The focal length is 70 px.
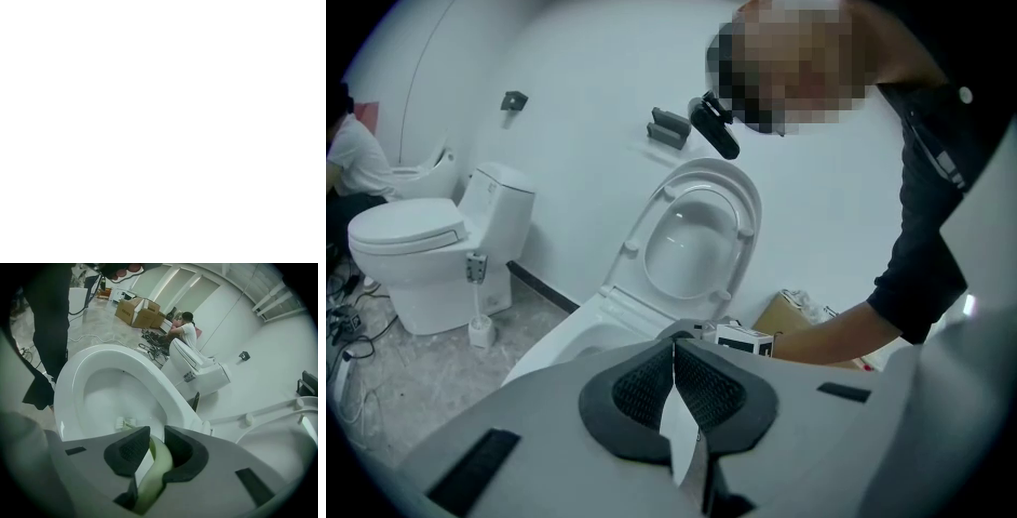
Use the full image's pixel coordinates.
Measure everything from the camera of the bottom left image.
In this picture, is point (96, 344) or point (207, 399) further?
point (207, 399)

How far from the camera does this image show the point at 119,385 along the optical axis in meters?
0.315

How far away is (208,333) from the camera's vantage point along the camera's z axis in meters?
1.567

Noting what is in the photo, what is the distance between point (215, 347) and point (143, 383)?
2.394 metres

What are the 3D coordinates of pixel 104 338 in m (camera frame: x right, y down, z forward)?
(-0.723, -0.672, 0.744)

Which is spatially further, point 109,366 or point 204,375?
point 204,375

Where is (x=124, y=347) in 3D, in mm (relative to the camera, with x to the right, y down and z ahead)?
(-130, -159, 248)

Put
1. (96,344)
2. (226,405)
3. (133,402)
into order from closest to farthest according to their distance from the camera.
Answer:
(133,402) < (226,405) < (96,344)

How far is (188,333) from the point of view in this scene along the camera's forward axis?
105.6cm

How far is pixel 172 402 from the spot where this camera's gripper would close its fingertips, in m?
0.171

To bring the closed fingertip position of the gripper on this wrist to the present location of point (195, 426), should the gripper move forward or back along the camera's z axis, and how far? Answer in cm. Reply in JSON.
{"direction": "forward", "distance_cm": 13.4}

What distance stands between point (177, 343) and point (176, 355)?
141 millimetres

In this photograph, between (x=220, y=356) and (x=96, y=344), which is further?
(x=220, y=356)

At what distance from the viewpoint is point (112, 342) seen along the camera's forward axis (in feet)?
2.630

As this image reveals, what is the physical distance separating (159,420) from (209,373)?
0.577 m

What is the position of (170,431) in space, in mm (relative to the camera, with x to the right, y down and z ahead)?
(16, 55, 92)

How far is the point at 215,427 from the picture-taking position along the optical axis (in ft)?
0.748

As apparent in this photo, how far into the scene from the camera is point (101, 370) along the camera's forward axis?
24.2 cm

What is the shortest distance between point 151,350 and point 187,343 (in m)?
0.643

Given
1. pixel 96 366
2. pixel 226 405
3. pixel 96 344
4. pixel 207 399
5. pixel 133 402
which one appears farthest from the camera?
pixel 207 399

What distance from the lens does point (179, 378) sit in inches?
32.32

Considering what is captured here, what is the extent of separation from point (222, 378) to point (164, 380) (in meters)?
0.573

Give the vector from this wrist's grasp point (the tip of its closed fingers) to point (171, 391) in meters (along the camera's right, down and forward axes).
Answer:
(0.054, -0.046, 0.166)

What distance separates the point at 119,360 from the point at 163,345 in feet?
4.707

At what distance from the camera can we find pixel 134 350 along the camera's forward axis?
3.144 ft

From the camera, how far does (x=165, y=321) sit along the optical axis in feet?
6.812

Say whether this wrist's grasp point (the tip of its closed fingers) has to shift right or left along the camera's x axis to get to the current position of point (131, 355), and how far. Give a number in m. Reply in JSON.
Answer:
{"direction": "left", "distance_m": 0.091}
